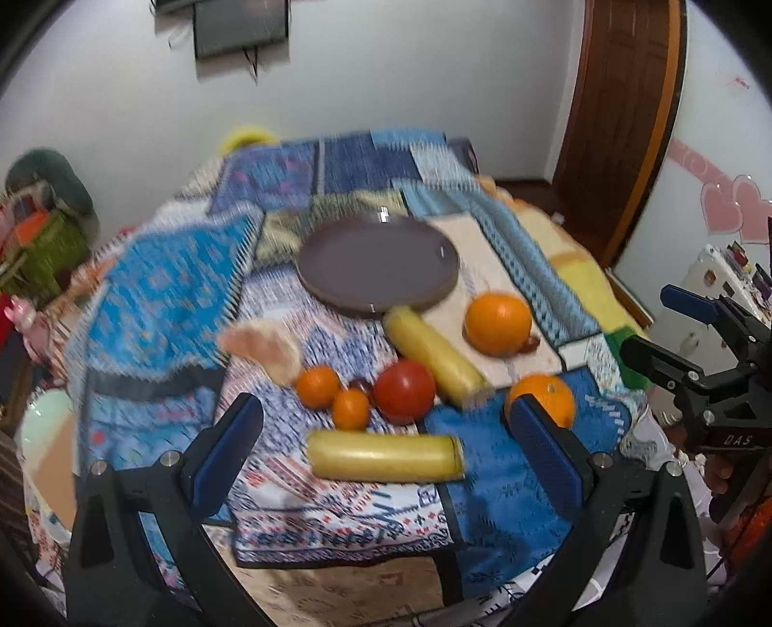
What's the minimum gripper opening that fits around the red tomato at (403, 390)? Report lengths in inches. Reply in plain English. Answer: Approximately 1.9 in.
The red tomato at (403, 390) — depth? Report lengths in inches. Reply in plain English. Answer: Roughly 8.3 in from the viewpoint.
